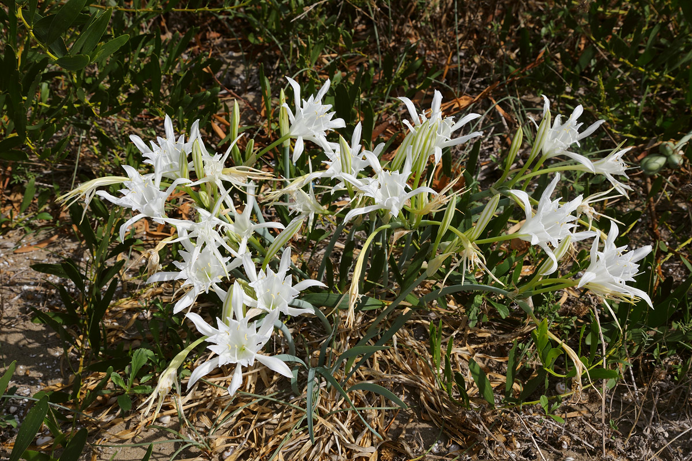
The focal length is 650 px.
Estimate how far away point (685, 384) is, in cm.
91.6
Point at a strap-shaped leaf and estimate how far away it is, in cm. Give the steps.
Position in the image: (378, 391)
Edge pixels: (354, 384), (407, 407)
Size in pixels = √((407 - 354)² + (407 - 384)²) = 58 px
Physical size ≈ 6.9 cm
Distance from the camera = focal length × physical size / size in pixels = 650 × 6.9 / 58 = 77.3 cm
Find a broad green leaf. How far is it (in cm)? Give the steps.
Position in the image: (481, 381)
Edge pixels: (470, 359), (494, 407)
Size in pixels = √((494 - 470)² + (407 - 359)²) = 54 px
Physical size ≈ 6.8 cm
Distance from the camera = focal length × physical size / size in pixels = 650 × 6.8 / 54 = 81.9 cm
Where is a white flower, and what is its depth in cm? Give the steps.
Position in the image: (236, 343)
Edge pixels: (208, 342), (267, 340)
Size in pixels = √((267 - 208)² + (342 - 340)²) = 59 px
Physical size ≈ 5.9 cm
Distance from the camera = focal length × physical size / size in pixels = 650 × 5.9 / 59 = 65.0 cm
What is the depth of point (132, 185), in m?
0.69
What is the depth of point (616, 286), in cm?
66.5
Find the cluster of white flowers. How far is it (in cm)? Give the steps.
Position in the image: (360, 195)
Edge pixels: (65, 199), (625, 191)
Size in pixels = √((625 - 65)² + (199 - 191)²) = 560 px
Physical size ≈ 59.9 cm
Distance from the camera = focal length × physical size / size in pixels = 650 × 59.9 / 560 = 69.5 cm
